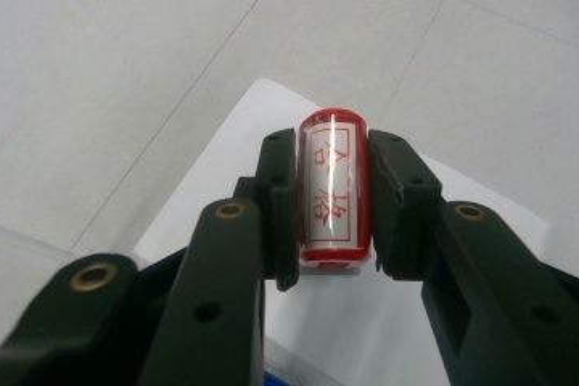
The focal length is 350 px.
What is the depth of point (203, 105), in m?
0.172
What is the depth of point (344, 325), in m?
0.140
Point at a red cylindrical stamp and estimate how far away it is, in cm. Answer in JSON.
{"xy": [333, 188], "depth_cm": 10.3}
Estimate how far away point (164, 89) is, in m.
0.175
